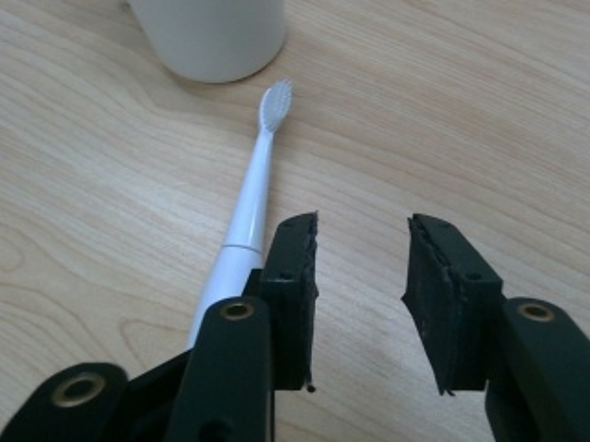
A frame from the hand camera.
As for the toothbrush at x=247, y=216 and the point at x=299, y=120, the farther away is the point at x=299, y=120.
The camera is separated from the point at x=117, y=275 by 6.7 in.
The point at x=528, y=214 is at a depth of 6.5 in.
The photo places the point at x=463, y=74 at a depth of 7.9 in.
Measured from the camera, the point at x=378, y=177 is 7.1 in away.
By my estimate, the point at x=456, y=142 is 7.2 in from the camera.
